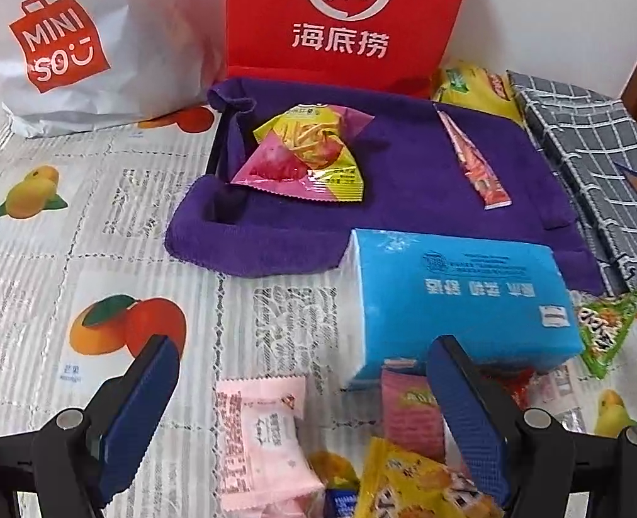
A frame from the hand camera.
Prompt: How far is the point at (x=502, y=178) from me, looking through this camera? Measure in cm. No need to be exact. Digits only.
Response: 37

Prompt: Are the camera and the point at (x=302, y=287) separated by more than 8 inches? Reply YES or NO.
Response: YES

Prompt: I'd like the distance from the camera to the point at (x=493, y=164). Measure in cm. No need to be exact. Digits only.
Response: 38

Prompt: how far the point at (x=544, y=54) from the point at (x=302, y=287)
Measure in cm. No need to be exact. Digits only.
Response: 52

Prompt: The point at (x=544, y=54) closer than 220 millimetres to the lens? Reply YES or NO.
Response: NO

